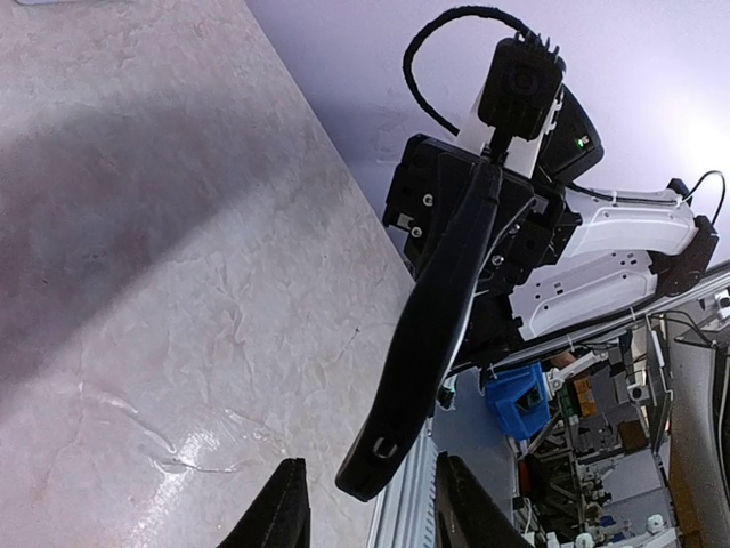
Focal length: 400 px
Give the depth of the spot at pixel (306, 308) relative to the camera. Report lengths in cm. Digits only.
36.6
Give the depth of the spot at pixel (576, 50) relative to the camera. Report lengths in cm. Digits only.
49.5
Give the depth of the spot at pixel (311, 242) relative to the camera. Report lengths in cm. Digits only.
42.1
Give the depth of the spot at pixel (448, 312) relative to the camera. Report lengths in cm. Digits only.
7.7
